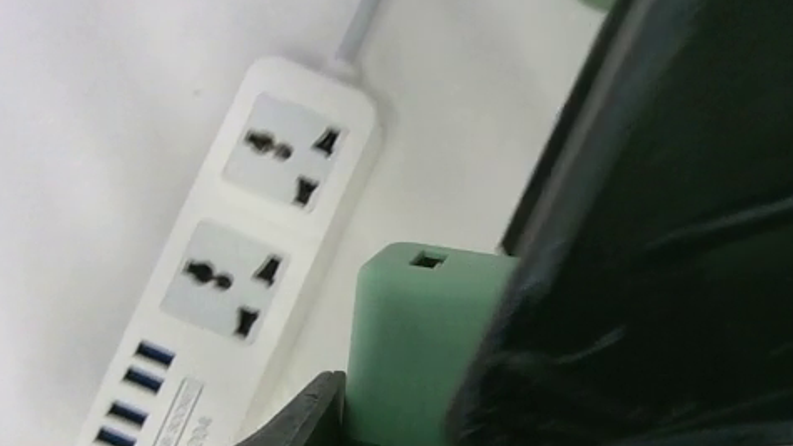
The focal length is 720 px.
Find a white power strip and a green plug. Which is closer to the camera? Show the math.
White power strip: at (209, 336), depth ≈ 24.3 cm
Green plug: at (429, 286), depth ≈ 12.0 cm
Depths: 12.0 < 24.3
Closer: green plug
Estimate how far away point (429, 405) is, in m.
0.124
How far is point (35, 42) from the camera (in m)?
0.273
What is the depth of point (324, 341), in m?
0.276
